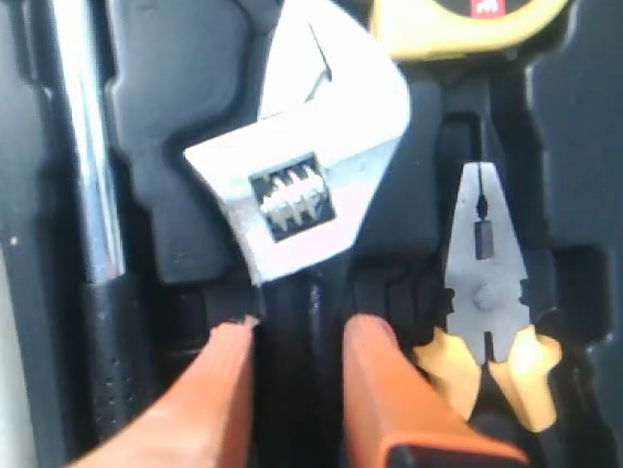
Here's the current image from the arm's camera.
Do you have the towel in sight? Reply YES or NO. NO
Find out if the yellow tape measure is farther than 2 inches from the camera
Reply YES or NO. YES
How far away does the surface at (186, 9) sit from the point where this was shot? 5.7 inches
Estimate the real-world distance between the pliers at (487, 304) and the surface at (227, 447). 4.3 inches
